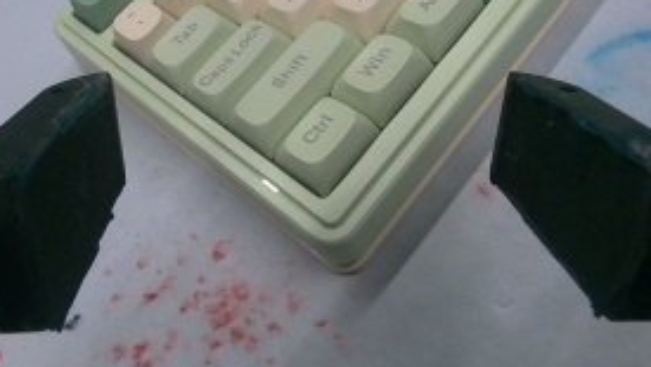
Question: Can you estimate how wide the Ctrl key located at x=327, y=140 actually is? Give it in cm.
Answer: I'd say 2.2cm.

